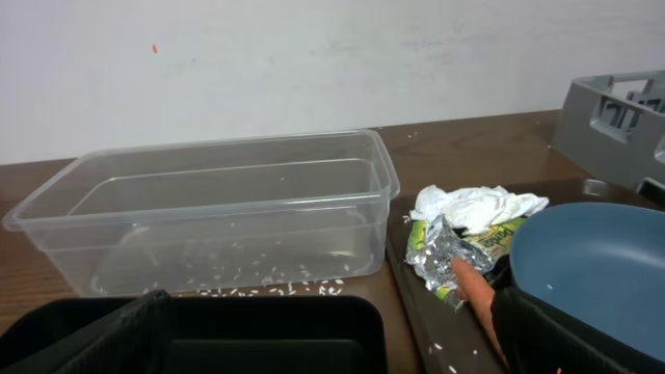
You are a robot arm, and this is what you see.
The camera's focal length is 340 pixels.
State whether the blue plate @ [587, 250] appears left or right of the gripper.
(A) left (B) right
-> (B) right
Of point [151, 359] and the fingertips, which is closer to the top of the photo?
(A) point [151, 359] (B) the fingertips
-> (B) the fingertips
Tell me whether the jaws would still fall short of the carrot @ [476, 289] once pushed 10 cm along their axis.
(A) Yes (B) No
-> (A) Yes
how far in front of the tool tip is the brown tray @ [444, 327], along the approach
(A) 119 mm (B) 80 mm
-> (A) 119 mm
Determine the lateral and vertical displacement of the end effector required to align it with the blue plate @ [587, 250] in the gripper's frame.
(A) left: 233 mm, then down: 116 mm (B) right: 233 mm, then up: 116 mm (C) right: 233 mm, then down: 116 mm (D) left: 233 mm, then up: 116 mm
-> (C) right: 233 mm, then down: 116 mm
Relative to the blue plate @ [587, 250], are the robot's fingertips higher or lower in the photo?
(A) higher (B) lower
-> (B) lower
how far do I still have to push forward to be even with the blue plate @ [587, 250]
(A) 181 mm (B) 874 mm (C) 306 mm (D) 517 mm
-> (A) 181 mm
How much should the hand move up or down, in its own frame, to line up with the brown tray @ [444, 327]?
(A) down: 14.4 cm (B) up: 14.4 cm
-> (A) down: 14.4 cm
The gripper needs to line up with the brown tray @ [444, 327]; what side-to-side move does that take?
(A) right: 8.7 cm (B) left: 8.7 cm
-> (A) right: 8.7 cm
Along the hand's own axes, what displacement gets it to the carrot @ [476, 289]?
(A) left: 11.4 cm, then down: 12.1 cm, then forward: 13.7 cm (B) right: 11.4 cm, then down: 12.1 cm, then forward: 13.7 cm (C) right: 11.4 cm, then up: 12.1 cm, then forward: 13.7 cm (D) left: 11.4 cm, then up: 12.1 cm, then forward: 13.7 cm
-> (B) right: 11.4 cm, then down: 12.1 cm, then forward: 13.7 cm
